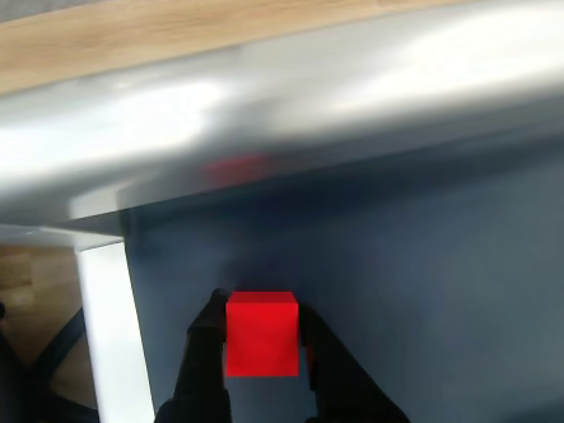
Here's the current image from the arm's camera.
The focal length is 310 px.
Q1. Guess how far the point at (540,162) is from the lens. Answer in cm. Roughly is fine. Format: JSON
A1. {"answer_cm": 17}

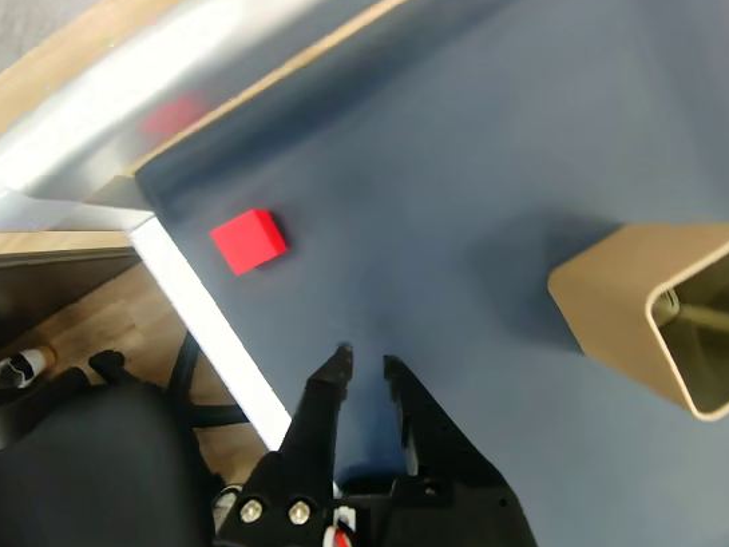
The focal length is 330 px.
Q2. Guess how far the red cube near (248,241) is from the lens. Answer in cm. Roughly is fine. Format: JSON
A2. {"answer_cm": 19}

